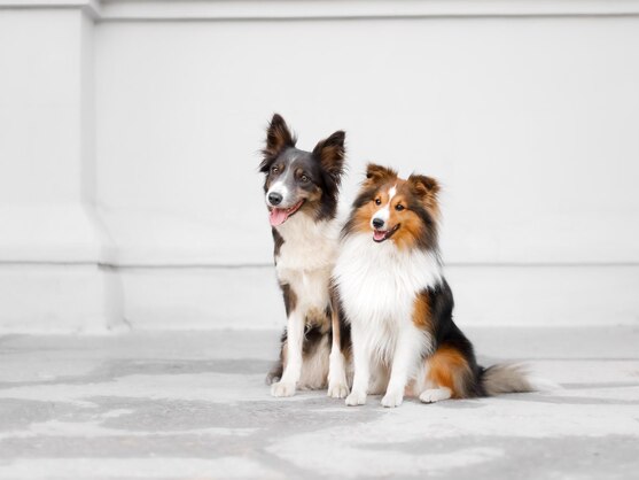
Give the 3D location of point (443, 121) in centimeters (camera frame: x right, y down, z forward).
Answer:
(89, -85, 692)

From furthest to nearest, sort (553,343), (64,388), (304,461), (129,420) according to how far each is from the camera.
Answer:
(553,343) > (64,388) > (129,420) > (304,461)

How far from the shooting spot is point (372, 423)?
340 centimetres

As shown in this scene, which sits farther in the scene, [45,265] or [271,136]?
[45,265]

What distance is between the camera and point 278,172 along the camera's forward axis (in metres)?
4.14

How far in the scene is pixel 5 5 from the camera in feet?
21.6

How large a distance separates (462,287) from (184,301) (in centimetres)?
197

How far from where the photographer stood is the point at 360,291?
3943 millimetres

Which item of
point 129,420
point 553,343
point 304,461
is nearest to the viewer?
point 304,461

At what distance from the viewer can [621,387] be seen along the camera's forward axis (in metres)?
4.34

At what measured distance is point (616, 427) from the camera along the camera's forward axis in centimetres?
330

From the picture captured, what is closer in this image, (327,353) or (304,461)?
(304,461)

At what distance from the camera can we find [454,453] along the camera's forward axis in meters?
2.91

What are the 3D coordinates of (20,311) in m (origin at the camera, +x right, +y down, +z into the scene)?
(-2.01, 0.48, 6.47)

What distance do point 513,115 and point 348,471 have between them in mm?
4682

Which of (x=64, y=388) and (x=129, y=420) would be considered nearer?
(x=129, y=420)

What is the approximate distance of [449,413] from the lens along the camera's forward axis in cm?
358

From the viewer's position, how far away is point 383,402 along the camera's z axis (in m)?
3.80

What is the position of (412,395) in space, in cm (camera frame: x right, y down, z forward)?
(39, 65, 405)

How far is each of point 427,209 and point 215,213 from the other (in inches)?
126

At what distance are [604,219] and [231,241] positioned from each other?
266 cm

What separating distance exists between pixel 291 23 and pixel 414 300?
11.8 ft

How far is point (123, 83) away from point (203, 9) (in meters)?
0.78
